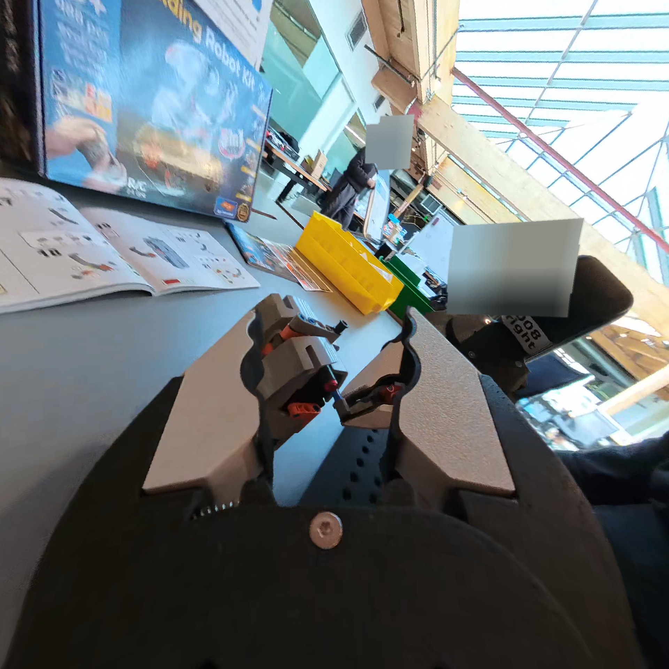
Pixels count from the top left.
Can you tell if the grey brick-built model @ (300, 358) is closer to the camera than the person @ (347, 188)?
Yes
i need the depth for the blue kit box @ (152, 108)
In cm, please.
About 31.3 centimetres
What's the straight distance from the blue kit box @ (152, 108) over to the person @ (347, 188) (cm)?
About 142.4 centimetres
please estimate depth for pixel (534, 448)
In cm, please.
About 6.8 centimetres
